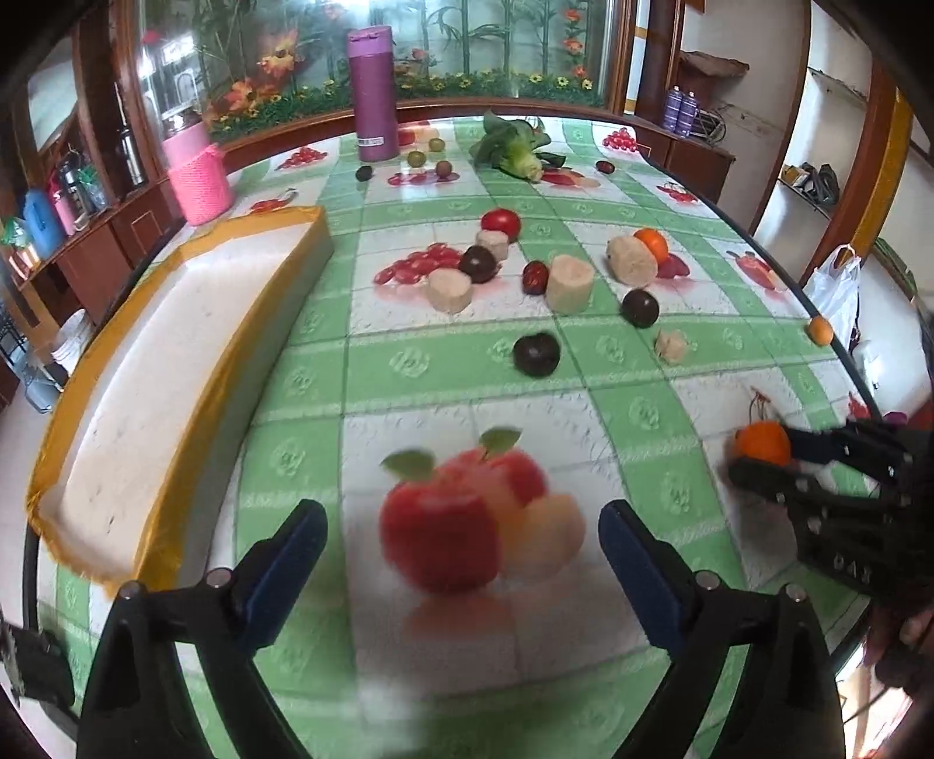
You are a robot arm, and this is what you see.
**Question:** which is nearer, the yellow-rimmed tray or the red tomato near <501, 219>
**Answer:** The yellow-rimmed tray

**Question:** Does the dark round fruit near <536, 354> stretch wider than 0.05 meters?
**Answer:** No

**Question:** So which is further, the leafy green vegetable near <507, 146> or the dark round fruit near <536, 354>?
**Answer:** The leafy green vegetable

